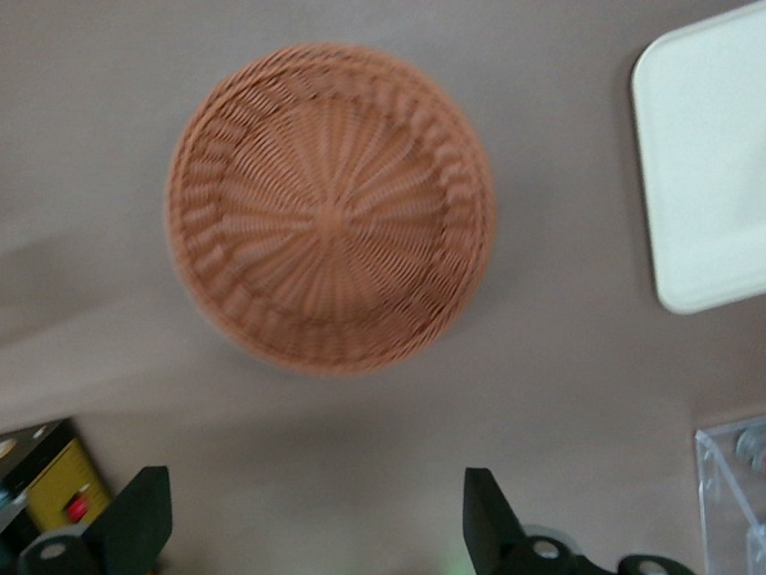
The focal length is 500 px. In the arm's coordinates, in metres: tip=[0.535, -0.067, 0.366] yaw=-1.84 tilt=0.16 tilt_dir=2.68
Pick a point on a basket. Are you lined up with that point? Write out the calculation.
Basket: at (330, 206)
Where the gripper would land: (354, 256)
Error right in the picture ≈ -0.022 m
Error up in the picture ≈ 0.050 m
Picture right, in the arm's axes = (cos(yaw), sin(yaw)) = (cos(-1.84), sin(-1.84)) = (-0.266, -0.964)
Picture up, in the arm's axes = (-sin(yaw), cos(yaw)) = (0.964, -0.266)
Move = error right × picture right + error up × picture up = -0.022 × (-0.266, -0.964) + 0.050 × (0.964, -0.266) = (0.054, 0.008) m
Goal = tip + move = (0.535, -0.067) + (0.054, 0.008) = (0.589, -0.059) m
Distance to move = √(0.054² + 0.008²) = 0.055 m
Lined up (within 0.02 m)? 0.055 ≥ 0.02, so no
